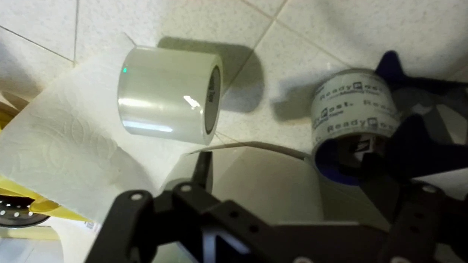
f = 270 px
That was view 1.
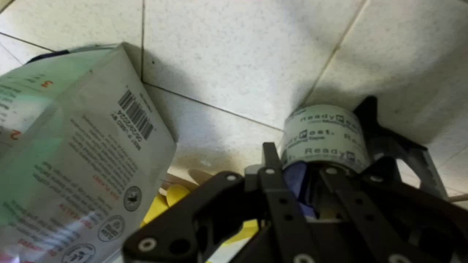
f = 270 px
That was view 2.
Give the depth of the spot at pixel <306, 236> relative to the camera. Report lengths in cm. 7.8 cm
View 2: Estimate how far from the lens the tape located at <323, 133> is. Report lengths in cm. 14.8 cm
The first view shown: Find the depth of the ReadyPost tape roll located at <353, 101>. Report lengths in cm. 15.4 cm
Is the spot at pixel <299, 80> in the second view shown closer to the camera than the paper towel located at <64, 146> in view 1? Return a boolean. True
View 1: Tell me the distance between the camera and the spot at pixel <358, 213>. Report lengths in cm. 29.8 cm
